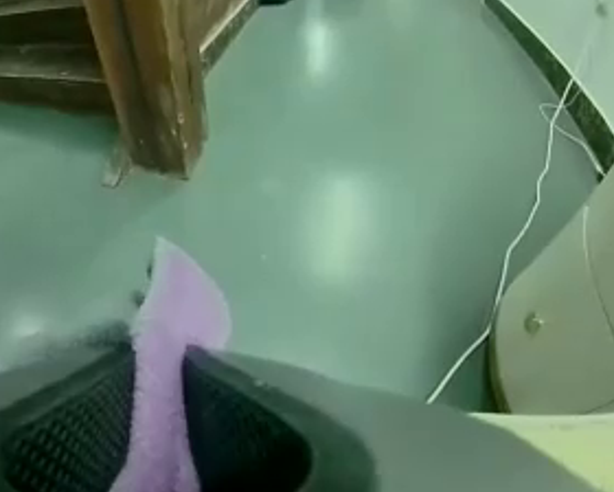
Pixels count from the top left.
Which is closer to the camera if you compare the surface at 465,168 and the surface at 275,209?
Of the surface at 275,209 and the surface at 465,168, the one nearer the lens is the surface at 275,209.
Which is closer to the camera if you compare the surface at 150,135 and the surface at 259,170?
Of the surface at 259,170 and the surface at 150,135, the one nearer the lens is the surface at 150,135.
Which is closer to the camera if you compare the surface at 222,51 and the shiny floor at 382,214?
Of the shiny floor at 382,214 and the surface at 222,51, the one nearer the lens is the shiny floor at 382,214.
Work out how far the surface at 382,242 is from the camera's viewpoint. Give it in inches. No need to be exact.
Along the camera's viewing axis, the surface at 382,242 is 28 inches out.
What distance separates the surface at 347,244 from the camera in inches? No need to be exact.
In this image, the depth of the surface at 347,244 is roughly 27 inches.
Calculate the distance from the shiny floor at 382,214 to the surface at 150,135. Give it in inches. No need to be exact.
In the real scene, the shiny floor at 382,214 and the surface at 150,135 are separated by 21 inches, point to point.
